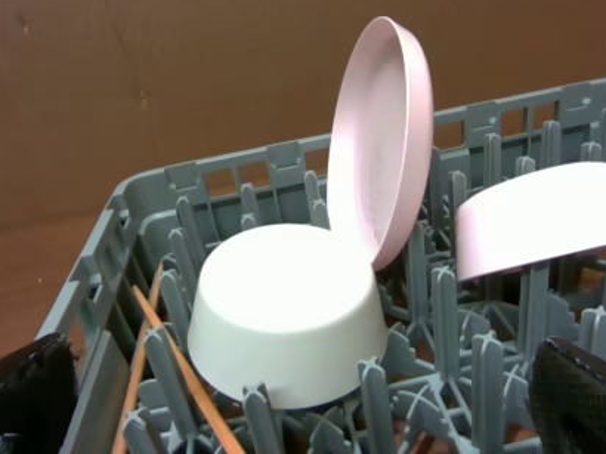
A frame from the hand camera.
From the wrist cam's point of view, where is the grey dish rack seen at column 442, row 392 relative to the gripper's aim, horizontally and vertically in mm? A rough figure will do. Number only. Use signs: + is right and up.

[+82, -156]

How much more must the gripper move forward for its fingers to be level with the grey dish rack in mm? A rough figure will do. Number only.

134

